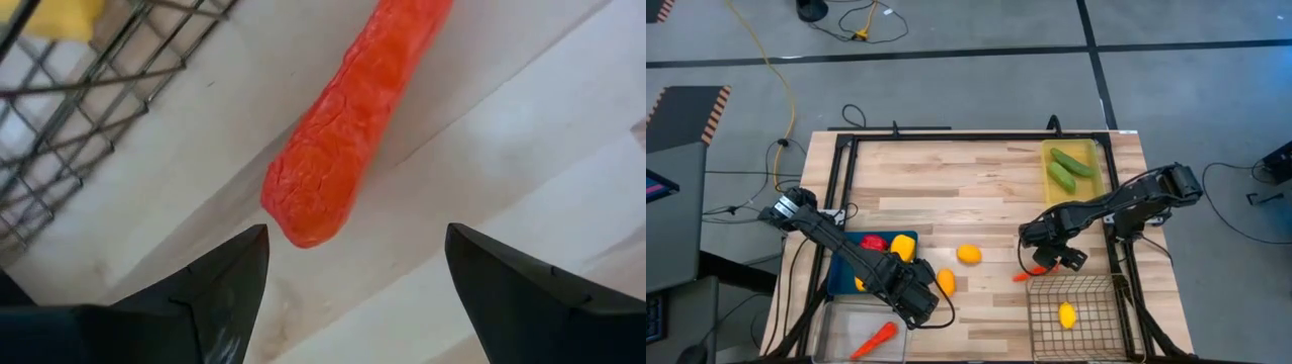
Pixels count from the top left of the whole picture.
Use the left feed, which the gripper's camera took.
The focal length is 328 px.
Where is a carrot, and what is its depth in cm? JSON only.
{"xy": [347, 128], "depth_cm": 11.4}
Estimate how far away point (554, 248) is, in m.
0.142
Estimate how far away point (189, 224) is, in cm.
16.8
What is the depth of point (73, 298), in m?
0.193
